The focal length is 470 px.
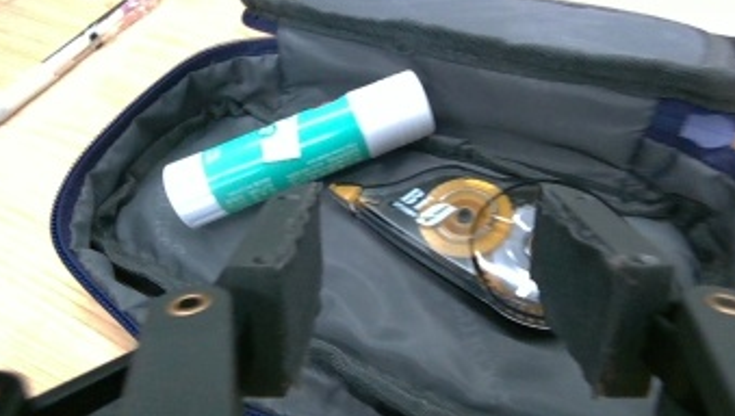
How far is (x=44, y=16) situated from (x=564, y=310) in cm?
38.7

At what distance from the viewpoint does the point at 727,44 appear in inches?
6.71

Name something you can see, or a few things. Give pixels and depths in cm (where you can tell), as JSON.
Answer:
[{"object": "clear correction-tape dispenser", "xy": [449, 228]}, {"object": "glue stick", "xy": [295, 148], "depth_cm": 16.3}]

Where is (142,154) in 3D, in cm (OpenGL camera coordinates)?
(-9.0, 2.1, -19.2)

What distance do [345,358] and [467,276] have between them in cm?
4.4

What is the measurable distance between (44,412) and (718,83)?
162mm

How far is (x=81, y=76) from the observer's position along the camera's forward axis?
0.913ft

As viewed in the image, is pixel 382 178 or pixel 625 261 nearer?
pixel 625 261

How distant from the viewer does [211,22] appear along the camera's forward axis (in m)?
0.287

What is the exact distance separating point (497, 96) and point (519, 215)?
4.4cm

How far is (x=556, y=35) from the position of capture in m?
0.161

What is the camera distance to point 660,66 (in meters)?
0.127

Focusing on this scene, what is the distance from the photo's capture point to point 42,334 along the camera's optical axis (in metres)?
0.182

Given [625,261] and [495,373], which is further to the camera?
[495,373]

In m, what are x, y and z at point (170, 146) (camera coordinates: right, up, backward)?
(-0.084, 0.027, -0.204)

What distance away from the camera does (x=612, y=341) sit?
7.2 cm

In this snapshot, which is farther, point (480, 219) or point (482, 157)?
point (482, 157)

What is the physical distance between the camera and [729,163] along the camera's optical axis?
128 mm
